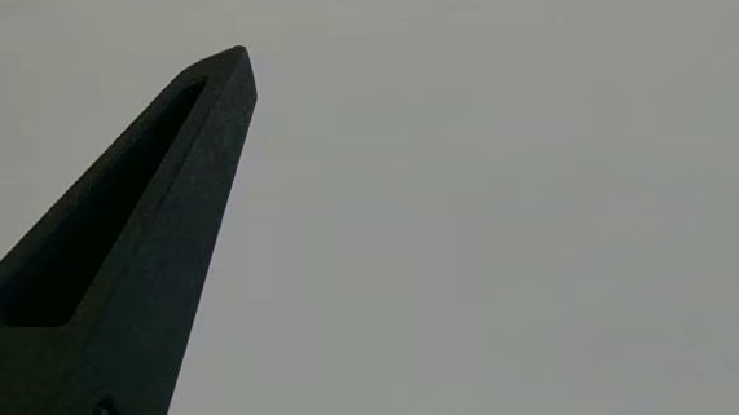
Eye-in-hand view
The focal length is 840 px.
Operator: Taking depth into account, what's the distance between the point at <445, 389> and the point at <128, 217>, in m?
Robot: About 0.174 metres apart.
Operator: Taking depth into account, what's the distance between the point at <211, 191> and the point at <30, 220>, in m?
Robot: About 0.244 metres apart.
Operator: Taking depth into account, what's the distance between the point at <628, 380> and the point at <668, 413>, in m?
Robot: About 0.015 metres apart.
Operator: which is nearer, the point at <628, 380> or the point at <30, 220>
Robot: Closer: the point at <628, 380>
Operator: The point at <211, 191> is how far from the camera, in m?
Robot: About 0.119 metres.
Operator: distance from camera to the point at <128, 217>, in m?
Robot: That's 0.106 metres.
